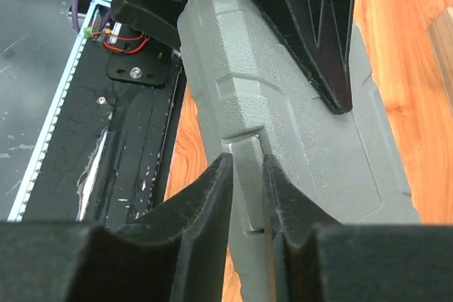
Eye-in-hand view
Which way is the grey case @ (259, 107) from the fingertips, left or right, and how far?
About 0.5 cm right.
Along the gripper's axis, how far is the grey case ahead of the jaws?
2.0 cm from the fingertips.
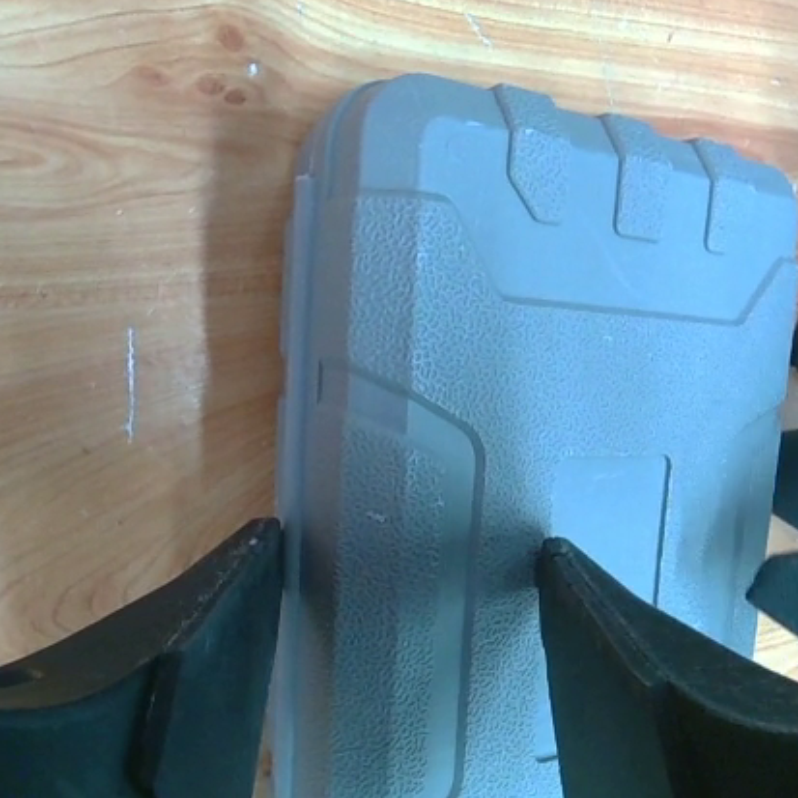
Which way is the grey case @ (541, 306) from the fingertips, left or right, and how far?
About 2.4 cm right.
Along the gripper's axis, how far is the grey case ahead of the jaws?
3.0 cm from the fingertips.
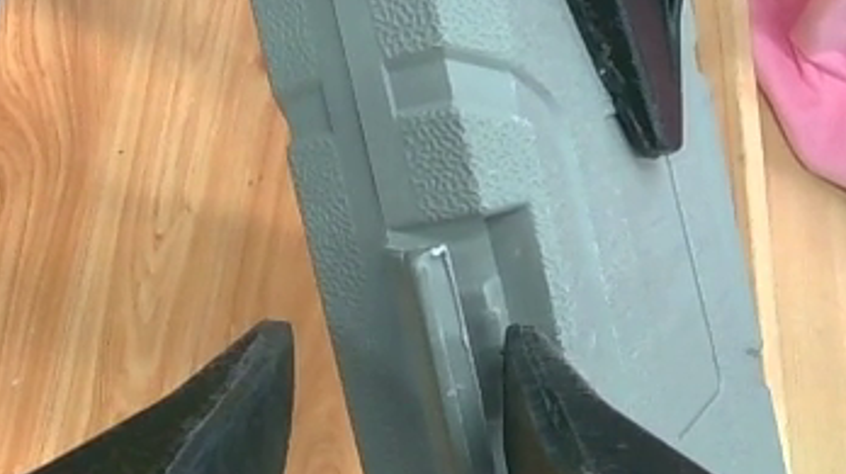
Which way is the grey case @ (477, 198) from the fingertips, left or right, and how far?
About 1.3 cm right.
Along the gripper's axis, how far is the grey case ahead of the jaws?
1.5 cm from the fingertips.
